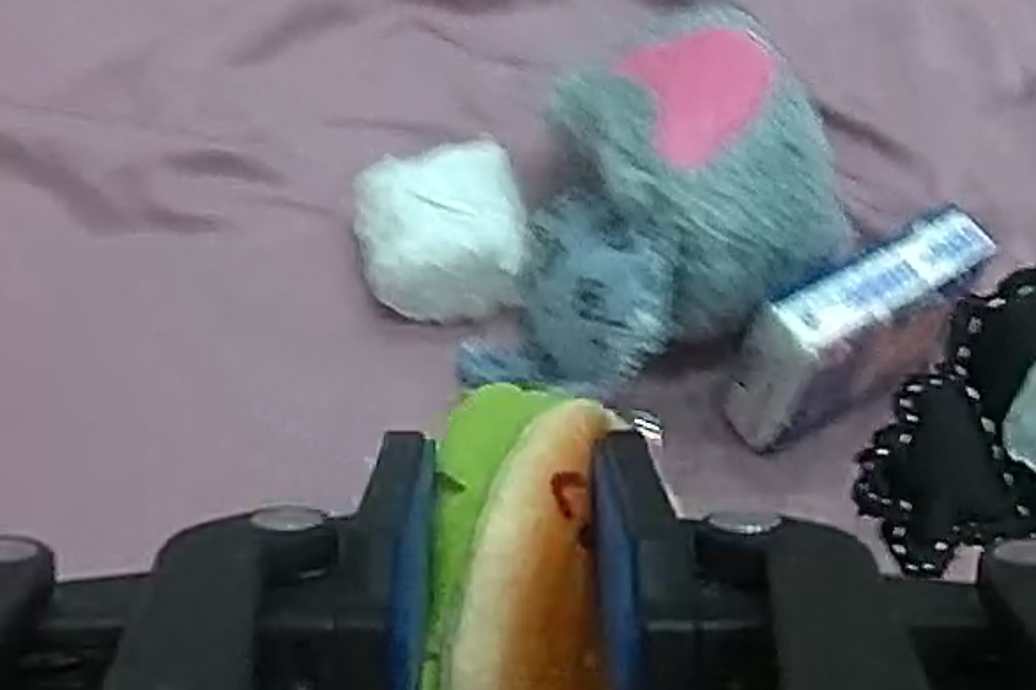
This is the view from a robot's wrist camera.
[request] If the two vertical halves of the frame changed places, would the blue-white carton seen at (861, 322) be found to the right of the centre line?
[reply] no
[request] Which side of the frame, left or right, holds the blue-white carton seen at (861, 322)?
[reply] right
